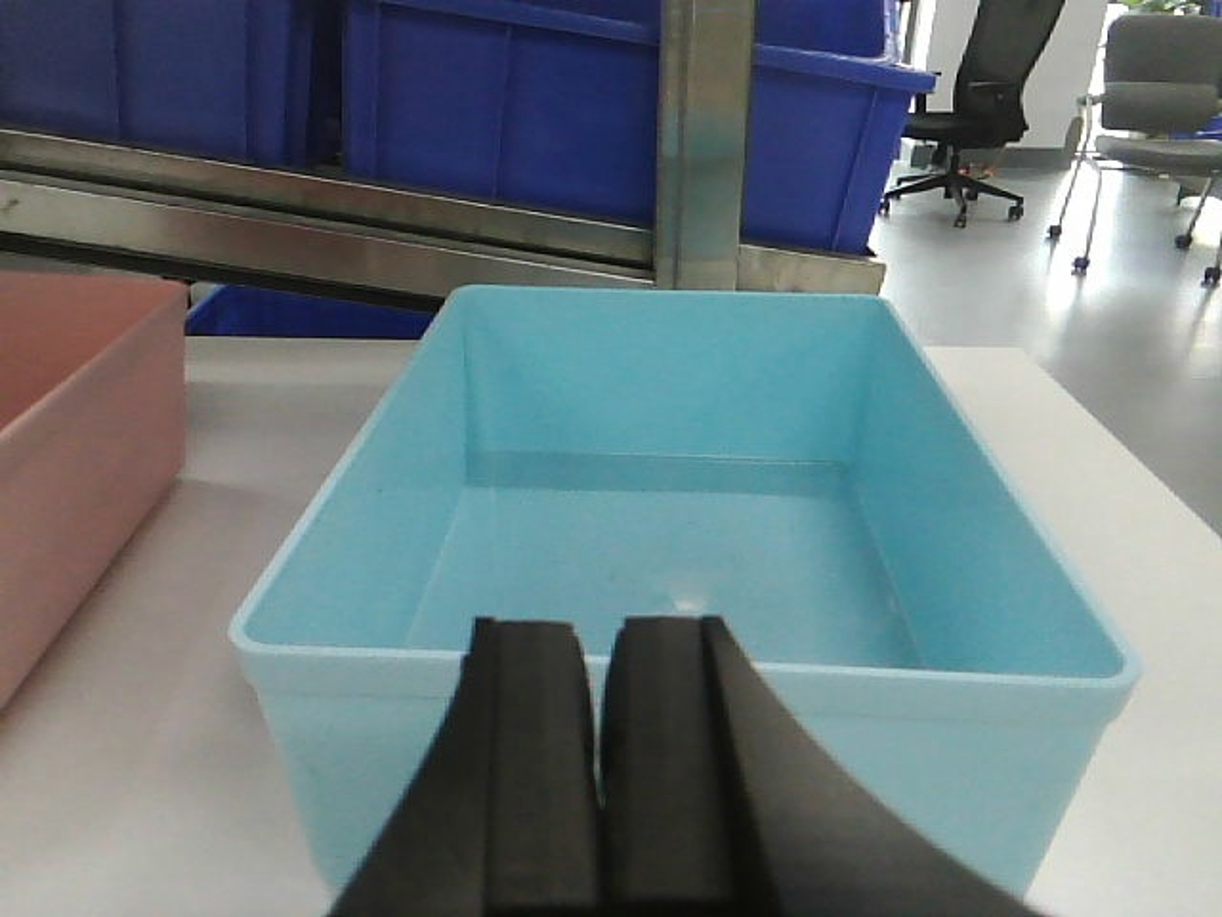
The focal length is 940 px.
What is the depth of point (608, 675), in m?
0.099
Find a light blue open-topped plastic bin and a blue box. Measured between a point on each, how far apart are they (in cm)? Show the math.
Light blue open-topped plastic bin: pixel (583, 457), depth ≈ 56.2 cm
Blue box: pixel (205, 77), depth ≈ 71.1 cm
Offset in the image plane ≈ 40.1 cm
Depth offset = 71.1 - 56.2 = 14.9 cm
Distance = √(offset in the image plane² + depth offset²) = √(40.1² + 14.9²) = 42.8 cm
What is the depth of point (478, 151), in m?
0.738
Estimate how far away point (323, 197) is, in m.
0.725
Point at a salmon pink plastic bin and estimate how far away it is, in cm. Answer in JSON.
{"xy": [96, 386], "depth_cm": 41.0}
